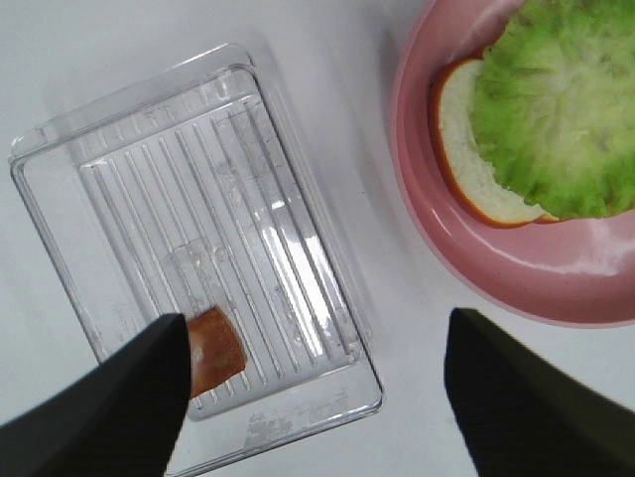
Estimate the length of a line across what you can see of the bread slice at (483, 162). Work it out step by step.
Actual size ≈ 9.1 cm
Opposite edges: (441, 72), (513, 226)
Apparent size = √((513 - 441)² + (226 - 72)²) = 170 px
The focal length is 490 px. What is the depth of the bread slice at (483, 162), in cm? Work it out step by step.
Distance = focal length × actual size / apparent size = 490 × 9.1 / 170 = 26.2 cm
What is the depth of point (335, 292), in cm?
29.6
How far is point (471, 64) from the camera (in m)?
0.255
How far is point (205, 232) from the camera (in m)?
0.295
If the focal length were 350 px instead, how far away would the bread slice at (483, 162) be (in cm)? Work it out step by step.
Distance = focal length × actual size / apparent size = 350 × 9.1 / 170 = 18.7 cm
